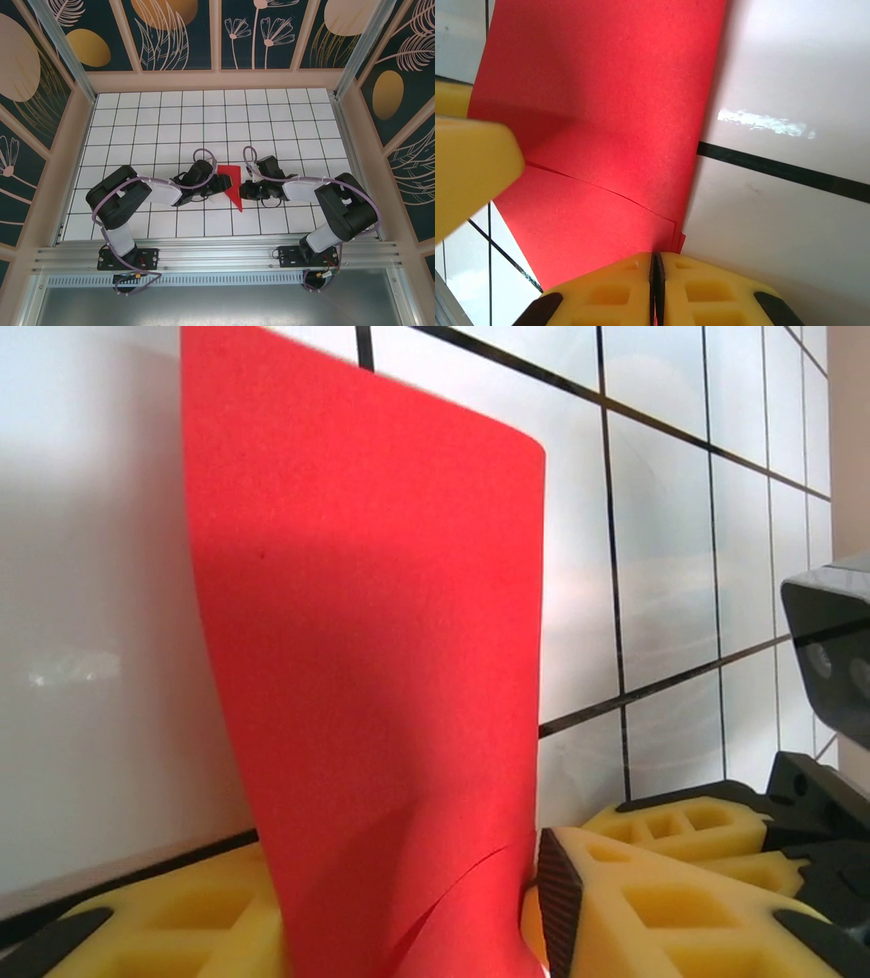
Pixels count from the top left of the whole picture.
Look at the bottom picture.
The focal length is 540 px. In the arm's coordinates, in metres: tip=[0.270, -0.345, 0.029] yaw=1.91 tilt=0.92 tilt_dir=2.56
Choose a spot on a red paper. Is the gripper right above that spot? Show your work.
Red paper: at (381, 666)
Going straight down, the gripper lands at: (409, 841)
Gap right in the picture ≈ -0.008 m
Gap up in the picture ≈ 0.032 m
Picture right, in the arm's axes = (cos(yaw), sin(yaw)) = (cos(1.91), sin(1.91)) = (-0.333, 0.943)
Picture up, in the arm's axes = (-sin(yaw), cos(yaw)) = (-0.943, -0.333)
Move = gap right · picture right + gap up · picture up = -0.008 · (-0.333, 0.943) + 0.032 · (-0.943, -0.333) = (-0.028, -0.018) m
Target = tip + move = (0.270, -0.345) + (-0.028, -0.018) = (0.242, -0.363) m
Distance to move = √((-0.028)² + (-0.018)²) = 0.033 m
Lined up (within 0.02 m)? 0.033 ≥ 0.02, so no
